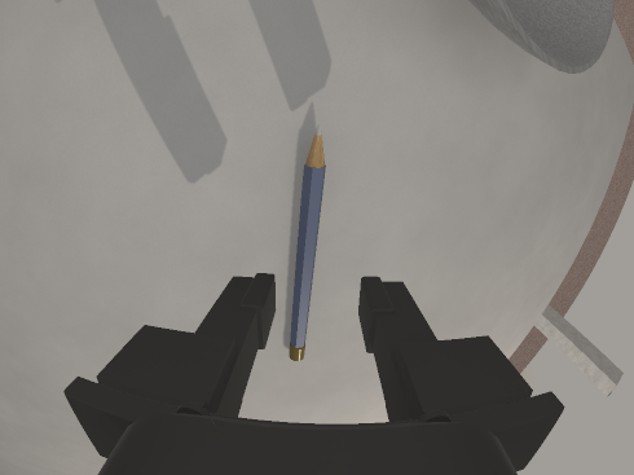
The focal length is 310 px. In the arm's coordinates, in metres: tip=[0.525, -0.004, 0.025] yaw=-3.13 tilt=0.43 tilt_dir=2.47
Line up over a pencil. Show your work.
Pencil: at (307, 243)
Going straight down, the gripper lands at: (294, 246)
Offset right in the picture ≈ 0.003 m
Offset up in the picture ≈ 0.006 m
Picture right, in the arm's axes = (cos(yaw), sin(yaw)) = (cos(-3.13), sin(-3.13)) = (-1.000, -0.012)
Picture up, in the arm's axes = (-sin(yaw), cos(yaw)) = (0.012, -1.000)
Move = offset right · picture right + offset up · picture up = 0.003 · (-1.000, -0.012) + 0.006 · (0.012, -1.000) = (-0.003, -0.006) m
Goal = tip + move = (0.525, -0.004) + (-0.003, -0.006) = (0.522, -0.010) m
Length of the move = √((-0.003)² + (-0.006)²) = 0.007 m
Lined up before moving (within 0.02 m)? 0.007 < 0.02, so yes
